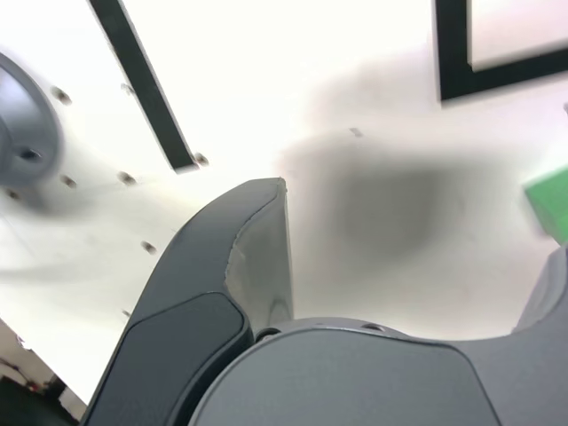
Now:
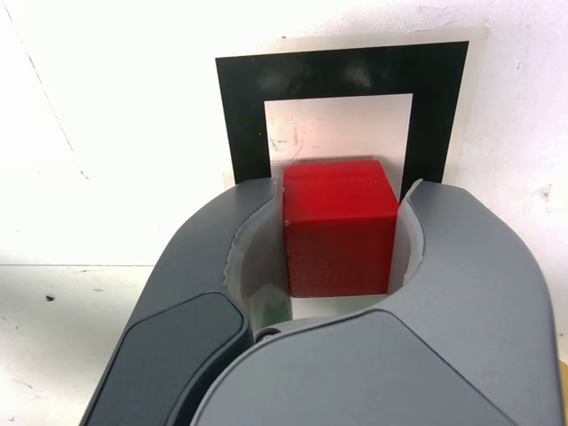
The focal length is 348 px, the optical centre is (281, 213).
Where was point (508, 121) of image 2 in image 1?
out of view
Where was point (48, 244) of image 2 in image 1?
[255, 130]
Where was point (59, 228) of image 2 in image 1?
[267, 110]
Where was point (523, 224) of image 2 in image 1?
out of view
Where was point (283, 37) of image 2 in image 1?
out of view
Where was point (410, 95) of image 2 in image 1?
out of view
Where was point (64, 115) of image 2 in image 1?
out of view
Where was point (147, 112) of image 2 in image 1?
out of view
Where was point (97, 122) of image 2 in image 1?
out of view
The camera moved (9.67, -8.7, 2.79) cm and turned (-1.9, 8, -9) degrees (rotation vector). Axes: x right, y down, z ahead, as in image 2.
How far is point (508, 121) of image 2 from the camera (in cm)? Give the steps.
In image 1: out of view, so can't triangulate
Estimated depth ≈ 14.4 cm
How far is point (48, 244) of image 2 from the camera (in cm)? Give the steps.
In image 1: (255, 130)
Lens distortion: small
With the camera's turn undone = (255, 130) rotated by (1.9, -8, 9) degrees = (220, 109)
Shift in x = 220 − 48 = 172 px
Pixels from centre = 220 − 281 = -61 px
Depth = (focal length × move right − pixels from centre × move ahead) / shift = (348 × 9.67 − (-61) × 2.79) / 172 = (3365.16 − (-170.19)) / 172 = 3535.35 / 172 = 20.6 cm
